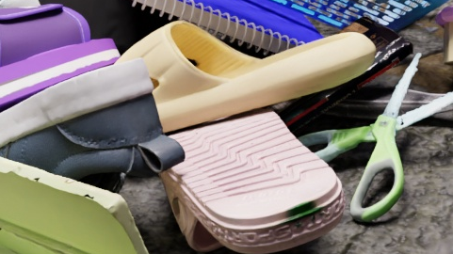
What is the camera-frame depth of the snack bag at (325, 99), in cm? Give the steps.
Opposite edges: (280, 119), (403, 37)
True size parallel to the image plane ≈ 11.9 cm
Size in the image = √((403 − 280)² + (119 − 37)²) = 148 px
Focal length ≈ 860 px
Depth = focal length × true size ÷ size in the image = 860 × 11.9 ÷ 148 = 69.1 cm
